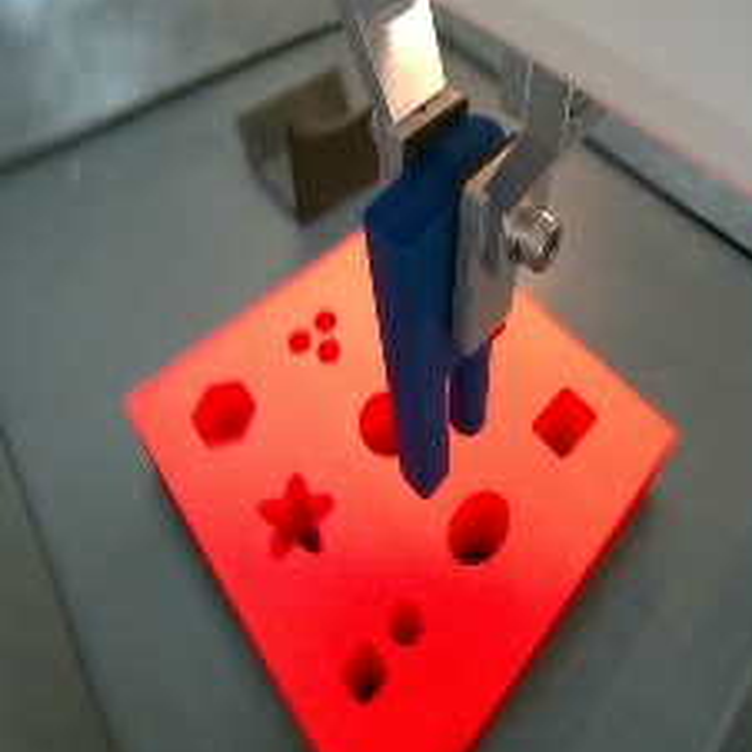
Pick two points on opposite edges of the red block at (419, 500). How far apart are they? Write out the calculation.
Real size ≈ 23.1 cm
Edge pixels: (245, 627), (603, 367)
Apparent size = √((603 − 245)² + (627 − 367)²) = 442 px
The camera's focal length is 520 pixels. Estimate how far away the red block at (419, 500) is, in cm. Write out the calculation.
Depth = focal length × real size ÷ apparent size = 520 × 23.1 ÷ 442 = 27.2 cm
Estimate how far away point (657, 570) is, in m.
0.31
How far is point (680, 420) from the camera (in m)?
0.37
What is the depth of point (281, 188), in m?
0.48
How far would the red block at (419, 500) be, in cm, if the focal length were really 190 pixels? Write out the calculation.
Depth = focal length × real size ÷ apparent size = 190 × 23.1 ÷ 442 = 9.9 cm
